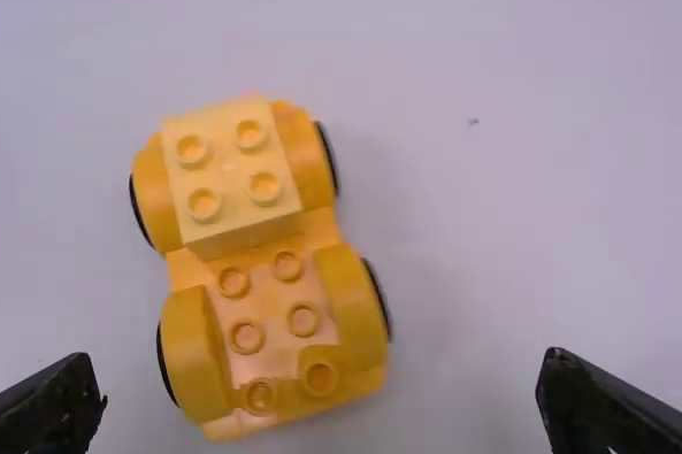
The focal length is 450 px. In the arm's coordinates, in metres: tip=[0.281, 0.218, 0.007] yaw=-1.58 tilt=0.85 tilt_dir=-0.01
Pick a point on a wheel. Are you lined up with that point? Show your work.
Wheel: pixel (368, 268)
Where the gripper would land if lowered straight down: (319, 380)
Offset right in the picture ≈ 0.015 m
Offset up in the picture ≈ 0.030 m
Picture right, in the arm's axes = (cos(yaw), sin(yaw)) = (cos(-1.58), sin(-1.58)) = (-0.009, -1.000)
Picture up, in the arm's axes = (-sin(yaw), cos(yaw)) = (1.000, -0.009)
Move = offset right × picture right + offset up × picture up = 0.015 × (-0.009, -1.000) + 0.030 × (1.000, -0.009) = (0.030, -0.015) m
Goal = tip + move = (0.281, 0.218) + (0.030, -0.015) = (0.311, 0.203) m
Length of the move = √(0.030² + (-0.015)²) = 0.034 m
Lined up (within 0.02 m)? 0.034 ≥ 0.02, so no
